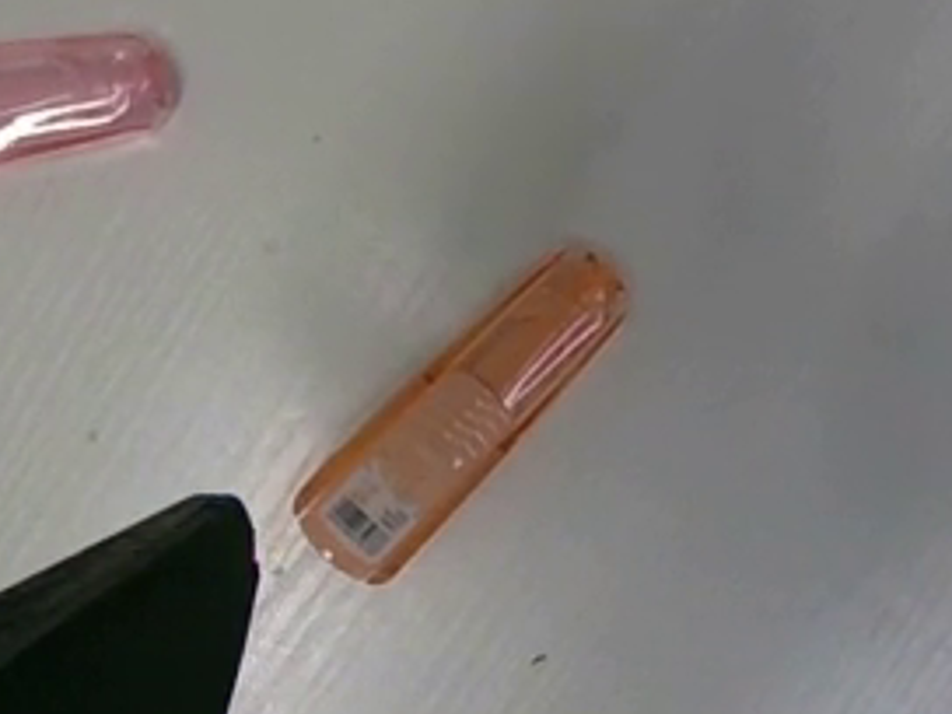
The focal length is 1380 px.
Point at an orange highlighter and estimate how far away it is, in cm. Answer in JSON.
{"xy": [372, 505], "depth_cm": 28.7}
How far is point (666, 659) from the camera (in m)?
0.310
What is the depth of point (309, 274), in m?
0.294
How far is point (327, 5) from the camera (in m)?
0.290
